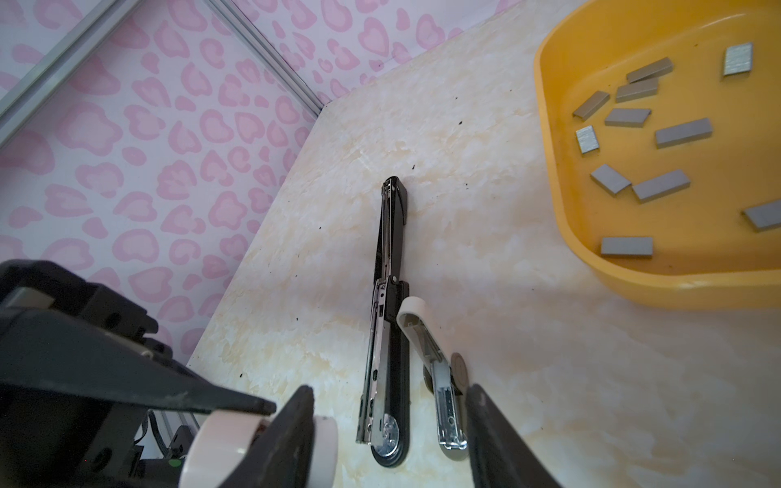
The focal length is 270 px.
Along its own axes, the gripper should go toward the shallow yellow plastic tray at (x=706, y=245) by 0.20 metres right and 0.01 metres up.
The shallow yellow plastic tray at (x=706, y=245) lies ahead of the gripper tips, along the gripper axis, by 0.09 metres.
